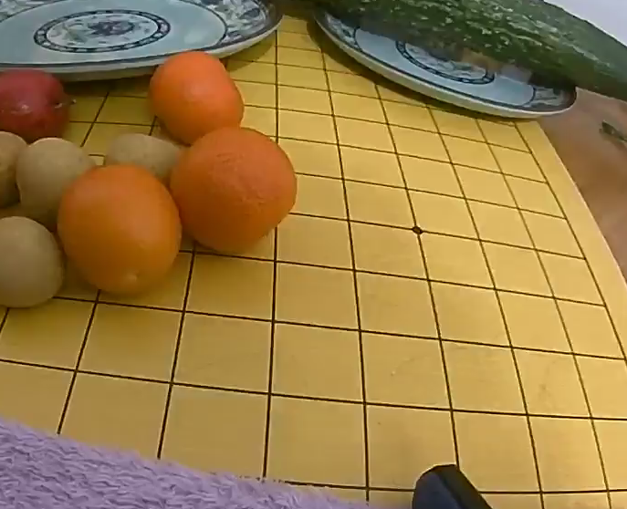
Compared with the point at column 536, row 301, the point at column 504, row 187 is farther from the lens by 45 mm.
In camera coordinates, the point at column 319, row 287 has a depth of 157 mm.
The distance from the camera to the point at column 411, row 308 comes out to 158 mm.
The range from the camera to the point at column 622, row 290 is 186 mm.
